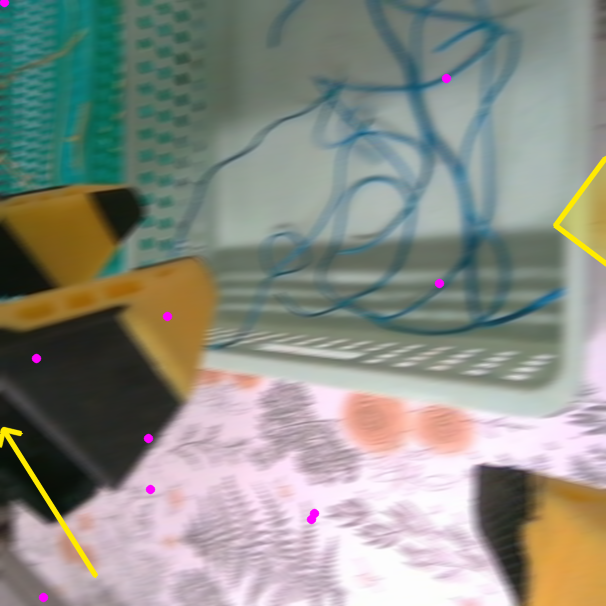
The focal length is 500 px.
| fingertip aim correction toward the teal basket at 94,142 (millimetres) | left 87, up 33 |
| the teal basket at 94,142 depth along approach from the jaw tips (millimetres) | 263 |
